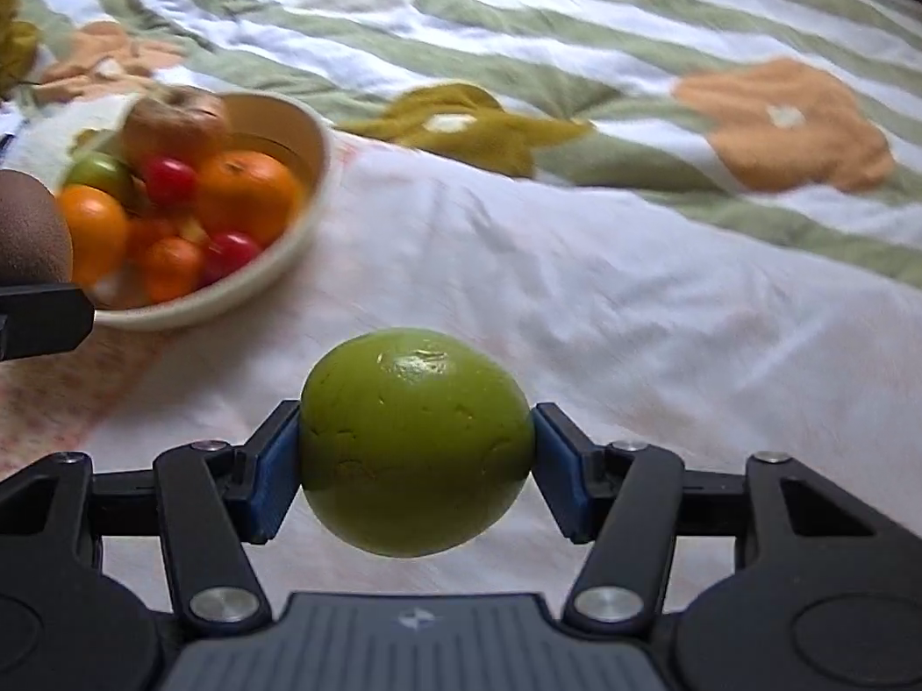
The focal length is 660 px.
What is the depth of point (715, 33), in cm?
81.7
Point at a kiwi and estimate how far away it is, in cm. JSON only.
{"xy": [3, 233], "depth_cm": 14.7}
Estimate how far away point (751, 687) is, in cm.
4.2
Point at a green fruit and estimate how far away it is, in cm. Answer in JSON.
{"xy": [412, 427], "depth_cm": 11.7}
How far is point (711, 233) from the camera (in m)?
0.357
